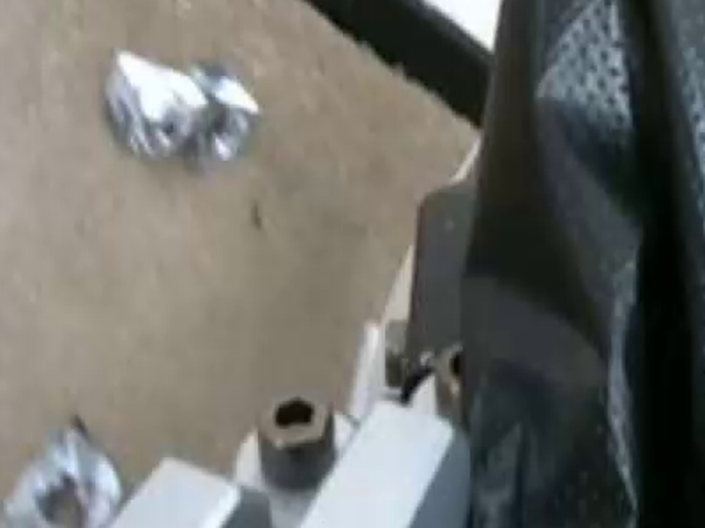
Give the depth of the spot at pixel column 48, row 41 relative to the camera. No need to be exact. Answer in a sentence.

The distance from the camera to the spot at pixel column 48, row 41 is 22 in.

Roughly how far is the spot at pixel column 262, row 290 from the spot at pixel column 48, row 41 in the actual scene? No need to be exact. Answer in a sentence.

The distance separating the spot at pixel column 262, row 290 and the spot at pixel column 48, row 41 is roughly 7 in.

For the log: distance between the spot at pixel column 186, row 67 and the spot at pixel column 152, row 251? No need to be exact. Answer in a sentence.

The segment joining the spot at pixel column 186, row 67 and the spot at pixel column 152, row 251 has a length of 4 in.

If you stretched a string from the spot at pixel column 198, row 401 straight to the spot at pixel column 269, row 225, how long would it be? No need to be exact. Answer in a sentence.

The actual distance between the spot at pixel column 198, row 401 and the spot at pixel column 269, row 225 is close to 4 in.

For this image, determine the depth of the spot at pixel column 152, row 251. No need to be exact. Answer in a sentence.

The image puts the spot at pixel column 152, row 251 at a depth of 21 in.

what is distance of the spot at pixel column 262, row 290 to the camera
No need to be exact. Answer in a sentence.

Relative to the camera, the spot at pixel column 262, row 290 sits at a depth of 22 in.

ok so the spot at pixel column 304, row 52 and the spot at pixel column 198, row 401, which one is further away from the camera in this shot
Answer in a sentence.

Out of the spot at pixel column 304, row 52 and the spot at pixel column 198, row 401, the one further from the camera is the spot at pixel column 304, row 52.

